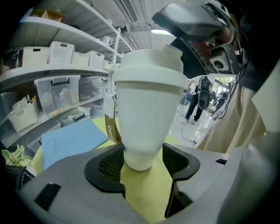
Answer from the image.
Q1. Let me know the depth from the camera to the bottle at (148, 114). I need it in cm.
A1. 6.5

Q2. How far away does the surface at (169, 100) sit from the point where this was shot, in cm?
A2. 6.2

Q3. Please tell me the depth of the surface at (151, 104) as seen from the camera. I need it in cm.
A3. 6.0

